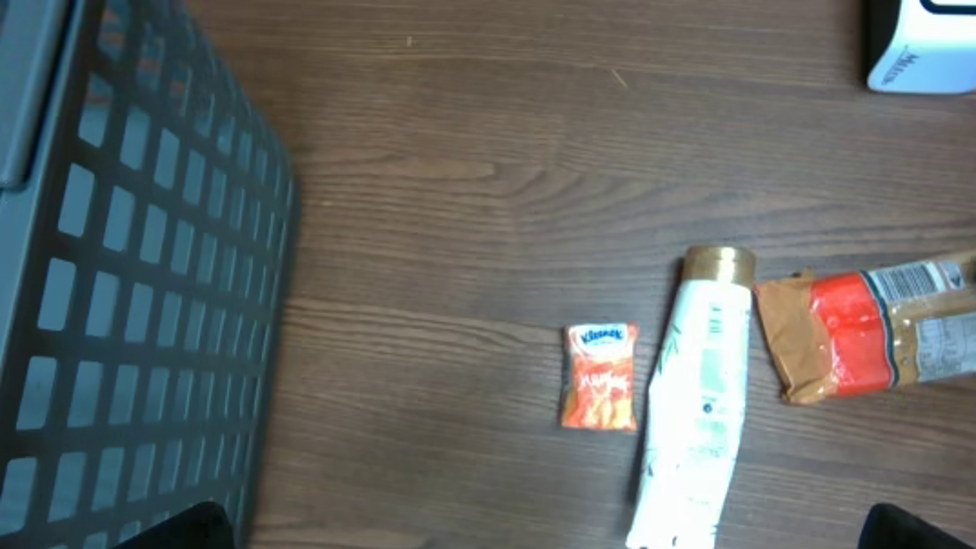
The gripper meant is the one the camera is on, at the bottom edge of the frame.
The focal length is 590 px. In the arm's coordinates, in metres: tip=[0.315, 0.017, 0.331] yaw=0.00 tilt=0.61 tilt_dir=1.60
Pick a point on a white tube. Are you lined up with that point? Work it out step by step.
White tube: at (698, 388)
Spot straight below the gripper: (544, 445)
Error right in the picture ≈ 0.104 m
Error up in the picture ≈ 0.040 m
Picture right, in the arm's axes = (cos(yaw), sin(yaw)) = (cos(0.00), sin(0.00)) = (1.000, 0.000)
Picture up, in the arm's axes = (-sin(yaw), cos(yaw)) = (0.000, 1.000)
Move = error right × picture right + error up × picture up = 0.104 × (1.000, 0.000) + 0.040 × (0.000, 1.000) = (0.104, 0.040) m
New position = tip + move = (0.315, 0.017) + (0.104, 0.040) = (0.419, 0.057) m
Length of the move = √(0.104² + 0.040²) = 0.111 m
Lined up (within 0.02 m)? 0.111 ≥ 0.02, so no
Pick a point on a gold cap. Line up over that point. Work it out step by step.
Gold cap: at (713, 262)
Spot straight below the gripper: (544, 445)
Error right in the picture ≈ 0.117 m
Error up in the picture ≈ 0.127 m
Picture right, in the arm's axes = (cos(yaw), sin(yaw)) = (cos(0.00), sin(0.00)) = (1.000, 0.000)
Picture up, in the arm's axes = (-sin(yaw), cos(yaw)) = (0.000, 1.000)
Move = error right × picture right + error up × picture up = 0.117 × (1.000, 0.000) + 0.127 × (0.000, 1.000) = (0.117, 0.127) m
New position = tip + move = (0.315, 0.017) + (0.117, 0.127) = (0.432, 0.144) m
Length of the move = √(0.117² + 0.127²) = 0.173 m
Lined up already (within 0.02 m)? 0.173 ≥ 0.02, so no
